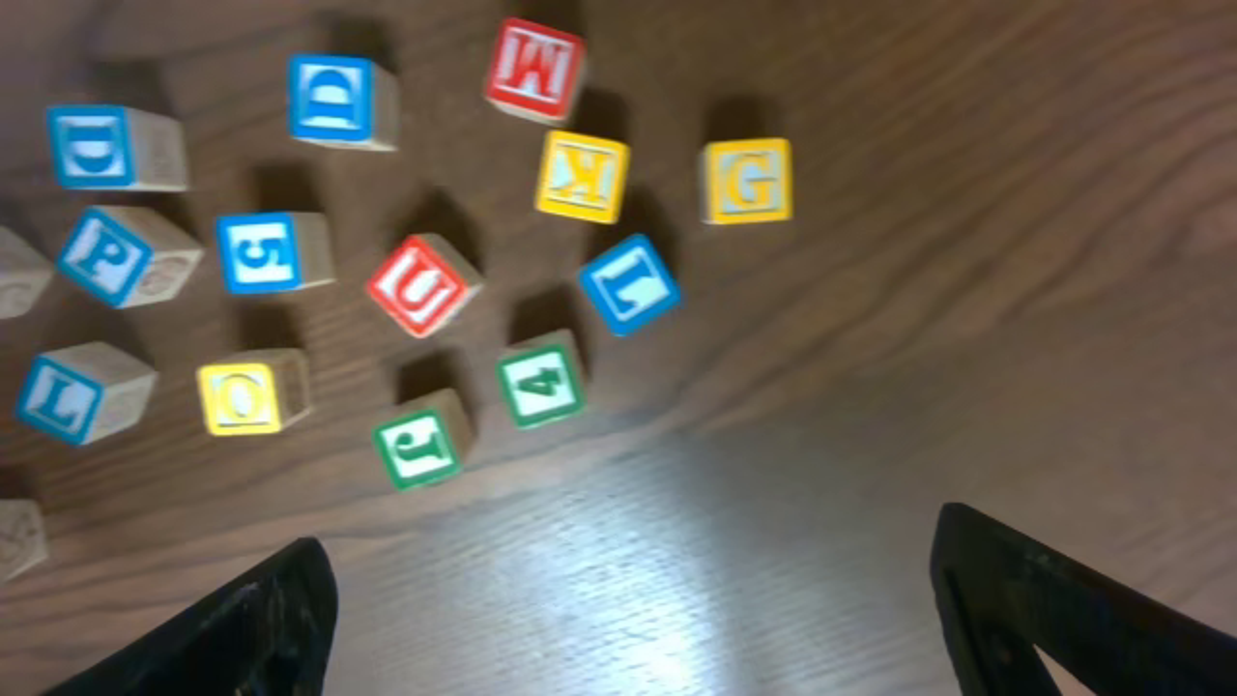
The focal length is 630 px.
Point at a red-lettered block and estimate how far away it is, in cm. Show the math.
Position in the image: (428, 281)
Opposite edges: (393, 253), (453, 313)
Span in the image = sqrt((453 - 393)**2 + (313 - 253)**2) = 85 px
Real span ~ 3.3 cm
Depth = focal length * real span / span in the image = 630 * 3.3 / 85 = 24.5 cm
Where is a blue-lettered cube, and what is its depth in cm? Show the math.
Position in the image: (118, 145)
Opposite edges: (116, 107), (116, 188)
Span in the image = 188 - 107 = 81 px
Real span ~ 3.0 cm
Depth = focal length * real span / span in the image = 630 * 3.0 / 81 = 23.3 cm
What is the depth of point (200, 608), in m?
0.07
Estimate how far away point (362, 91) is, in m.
0.23
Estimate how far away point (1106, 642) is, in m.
0.06
